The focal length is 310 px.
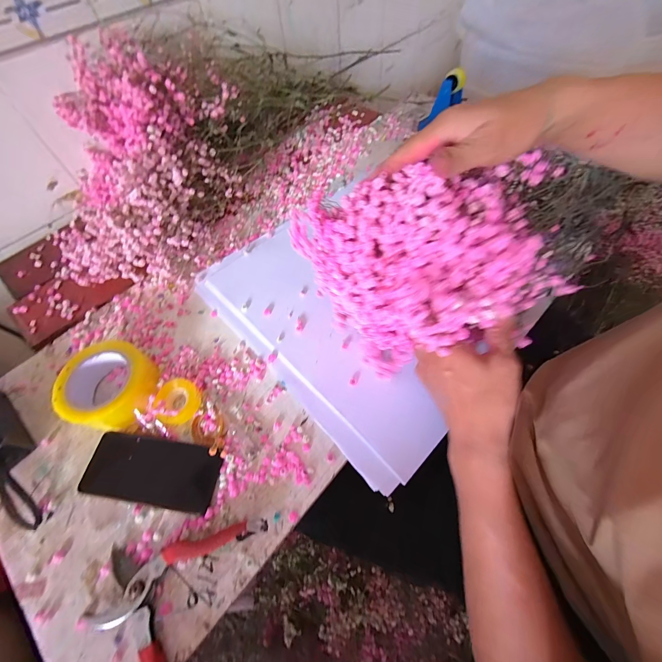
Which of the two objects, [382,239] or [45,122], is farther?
[45,122]

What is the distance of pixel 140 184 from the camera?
0.505 meters

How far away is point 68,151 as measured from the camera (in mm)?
631

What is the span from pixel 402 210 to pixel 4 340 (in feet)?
3.207

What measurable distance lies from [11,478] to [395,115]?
1041 mm

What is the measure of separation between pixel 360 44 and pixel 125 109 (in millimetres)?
811

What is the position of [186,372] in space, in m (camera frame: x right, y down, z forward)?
(-0.212, 0.060, 0.457)

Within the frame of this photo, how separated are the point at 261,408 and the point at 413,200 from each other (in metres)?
0.319

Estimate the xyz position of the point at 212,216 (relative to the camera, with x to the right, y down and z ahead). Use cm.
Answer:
(-23.8, -23.1, 62.5)

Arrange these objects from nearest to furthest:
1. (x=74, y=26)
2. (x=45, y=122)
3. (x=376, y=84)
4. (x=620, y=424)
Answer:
(x=620, y=424)
(x=74, y=26)
(x=45, y=122)
(x=376, y=84)

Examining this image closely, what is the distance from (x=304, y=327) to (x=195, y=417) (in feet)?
0.653

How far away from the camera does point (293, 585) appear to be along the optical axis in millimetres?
734

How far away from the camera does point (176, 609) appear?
0.321 metres

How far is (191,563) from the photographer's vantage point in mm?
344

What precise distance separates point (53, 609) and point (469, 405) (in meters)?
0.487

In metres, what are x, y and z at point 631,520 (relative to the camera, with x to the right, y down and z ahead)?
(0.190, 0.120, 0.196)

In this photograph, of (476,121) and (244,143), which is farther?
(244,143)

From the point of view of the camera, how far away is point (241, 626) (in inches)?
31.58

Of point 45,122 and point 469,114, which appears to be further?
point 45,122

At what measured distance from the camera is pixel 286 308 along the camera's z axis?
504mm

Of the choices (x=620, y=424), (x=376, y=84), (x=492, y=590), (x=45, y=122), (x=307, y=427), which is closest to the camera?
(x=492, y=590)

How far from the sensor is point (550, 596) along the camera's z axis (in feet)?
0.766

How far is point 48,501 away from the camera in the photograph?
389mm
